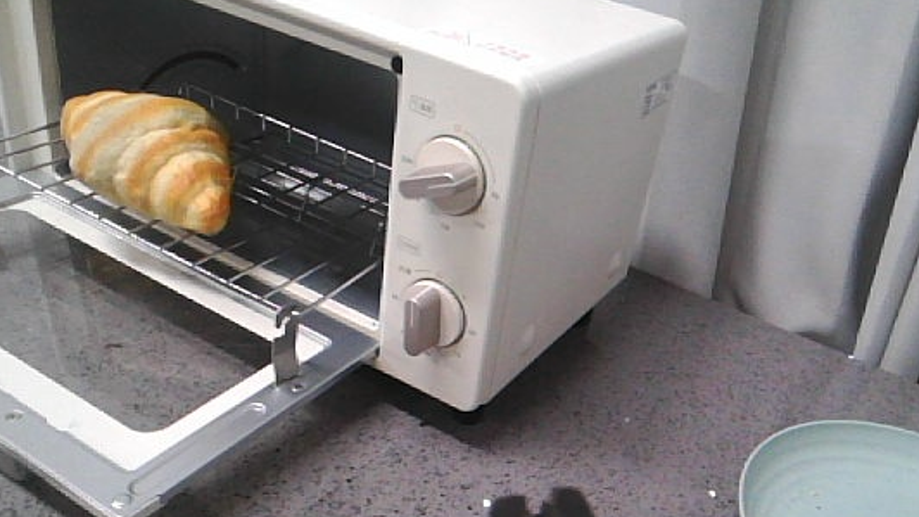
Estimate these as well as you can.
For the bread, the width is 7 cm.
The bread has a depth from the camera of 46 cm.
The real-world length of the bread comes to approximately 11 cm.
